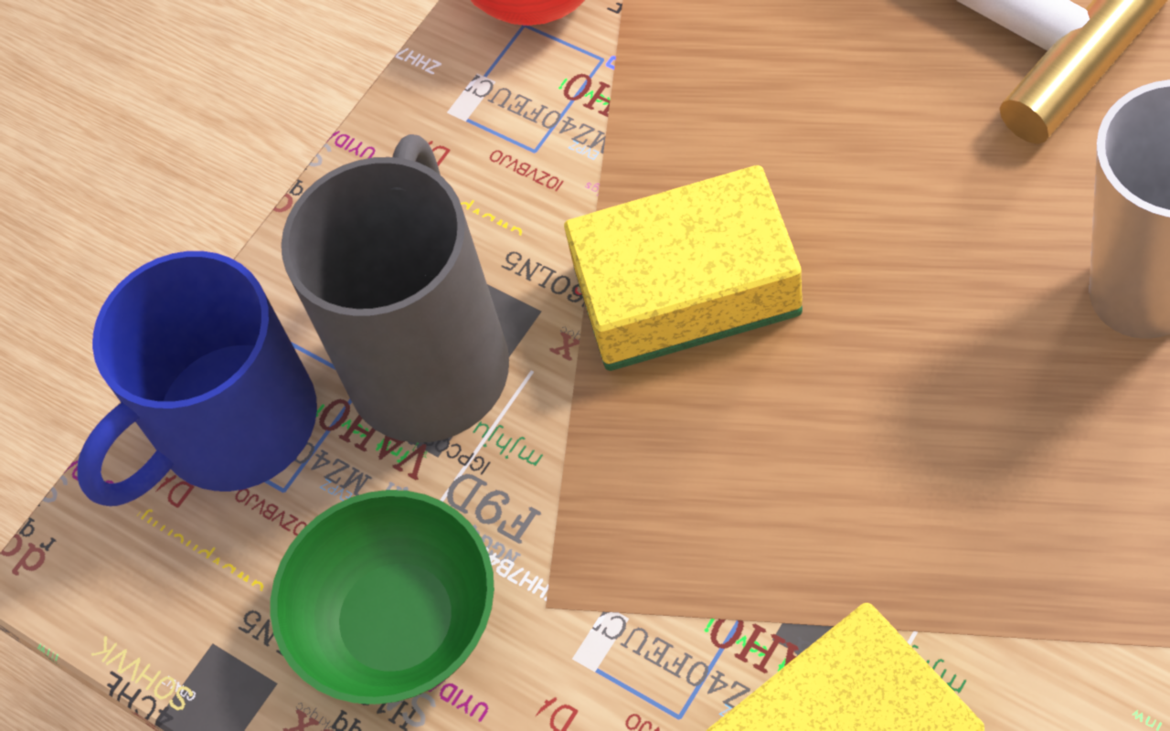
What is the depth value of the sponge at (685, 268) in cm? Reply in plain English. Depth: 81.3cm.
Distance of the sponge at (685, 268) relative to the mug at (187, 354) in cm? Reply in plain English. Around 23.3cm, point to point.
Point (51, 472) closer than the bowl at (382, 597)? no
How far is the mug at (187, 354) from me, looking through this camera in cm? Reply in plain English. I'd estimate 85.6cm.
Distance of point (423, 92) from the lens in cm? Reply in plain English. 92.6cm, roughly.
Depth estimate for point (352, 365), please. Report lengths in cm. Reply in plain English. It's about 77.7cm away.
